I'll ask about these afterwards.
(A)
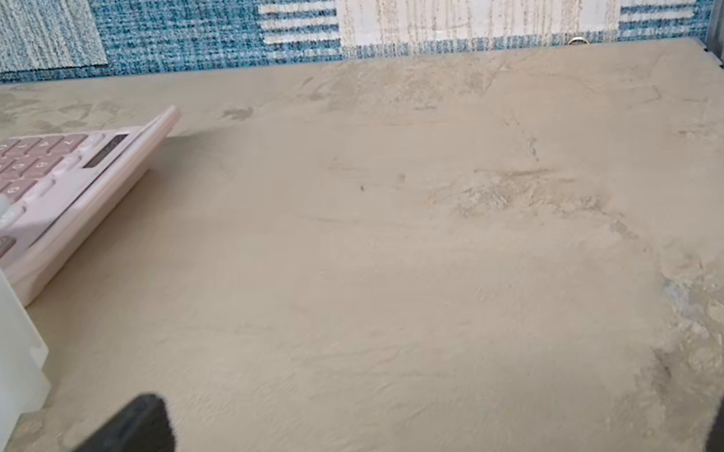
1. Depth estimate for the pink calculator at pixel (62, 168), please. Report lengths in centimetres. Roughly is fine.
34
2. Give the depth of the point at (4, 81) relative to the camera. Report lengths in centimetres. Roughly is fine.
54
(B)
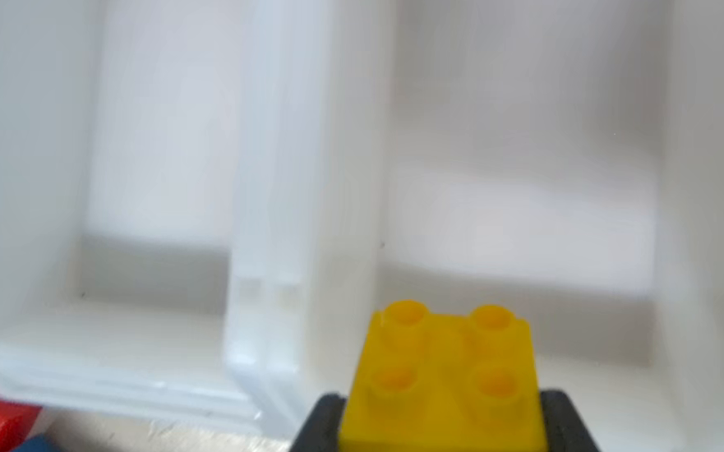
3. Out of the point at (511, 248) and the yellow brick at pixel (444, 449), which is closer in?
yellow brick at pixel (444, 449)
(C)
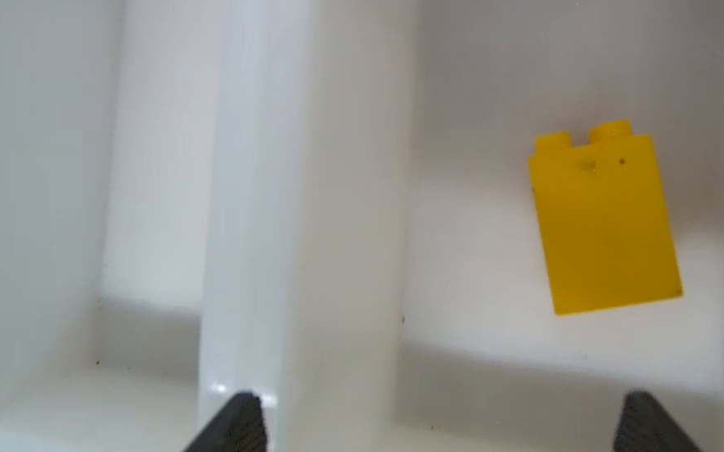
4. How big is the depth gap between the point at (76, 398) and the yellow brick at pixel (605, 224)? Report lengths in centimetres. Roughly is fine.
8
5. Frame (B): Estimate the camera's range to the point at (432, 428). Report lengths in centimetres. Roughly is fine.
9
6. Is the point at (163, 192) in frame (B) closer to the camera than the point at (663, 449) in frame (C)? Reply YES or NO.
NO
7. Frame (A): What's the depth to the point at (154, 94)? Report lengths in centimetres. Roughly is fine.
45
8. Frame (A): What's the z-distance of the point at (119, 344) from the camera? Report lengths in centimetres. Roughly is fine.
28
